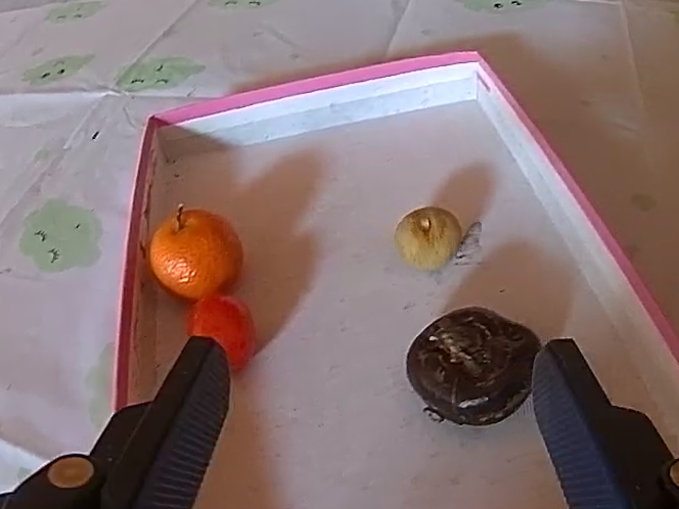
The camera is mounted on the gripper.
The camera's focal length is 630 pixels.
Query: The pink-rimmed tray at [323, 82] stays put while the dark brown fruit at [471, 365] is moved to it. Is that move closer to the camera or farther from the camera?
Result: Farther
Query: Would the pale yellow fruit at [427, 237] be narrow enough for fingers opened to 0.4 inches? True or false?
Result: False
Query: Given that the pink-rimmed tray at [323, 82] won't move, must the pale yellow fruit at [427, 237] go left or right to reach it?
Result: Left
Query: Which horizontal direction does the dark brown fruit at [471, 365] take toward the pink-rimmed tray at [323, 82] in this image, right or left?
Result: Left
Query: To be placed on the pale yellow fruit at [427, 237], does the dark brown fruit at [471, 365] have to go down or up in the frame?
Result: Up
